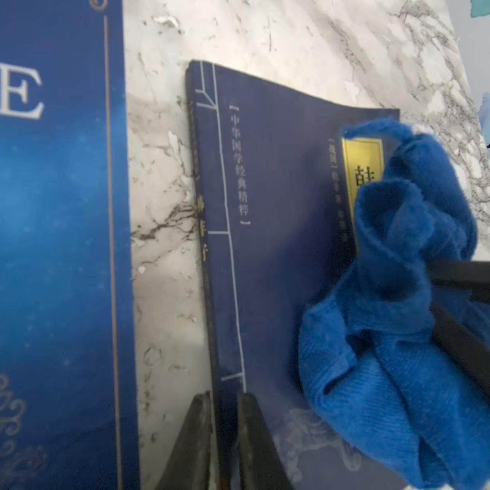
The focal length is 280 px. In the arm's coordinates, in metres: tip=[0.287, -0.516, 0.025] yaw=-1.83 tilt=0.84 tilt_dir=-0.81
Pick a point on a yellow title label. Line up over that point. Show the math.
Yellow title label: pixel (363, 162)
Where the gripper would land: (216, 403)
Error right in the image ~ 0.069 m
Error up in the image ~ 0.094 m
Image right, in the arm's axes = (cos(yaw), sin(yaw)) = (cos(-1.83), sin(-1.83)) = (-0.256, -0.967)
Image up, in the arm's axes = (-sin(yaw), cos(yaw)) = (0.967, -0.256)
Move = error right * image right + error up * image up = 0.069 * (-0.256, -0.967) + 0.094 * (0.967, -0.256) = (0.073, -0.091) m
Target = tip + move = (0.287, -0.516) + (0.073, -0.091) = (0.360, -0.607) m
Length of the move = sqrt(0.073**2 + (-0.091)**2) = 0.117 m
Lined up to begin with (within 0.02 m)? 0.117 >= 0.02, so no
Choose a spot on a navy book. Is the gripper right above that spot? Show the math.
Navy book: pixel (271, 221)
Where the gripper would land: (216, 403)
Error right in the image ~ 0.022 m
Error up in the image ~ 0.063 m
Image right, in the arm's axes = (cos(yaw), sin(yaw)) = (cos(-1.83), sin(-1.83)) = (-0.256, -0.967)
Image up, in the arm's axes = (-sin(yaw), cos(yaw)) = (0.967, -0.256)
Move = error right * image right + error up * image up = 0.022 * (-0.256, -0.967) + 0.063 * (0.967, -0.256) = (0.055, -0.037) m
Target = tip + move = (0.287, -0.516) + (0.055, -0.037) = (0.342, -0.553) m
Length of the move = sqrt(0.055**2 + (-0.037)**2) = 0.066 m
Lined up (within 0.02 m)? 0.066 >= 0.02, so no
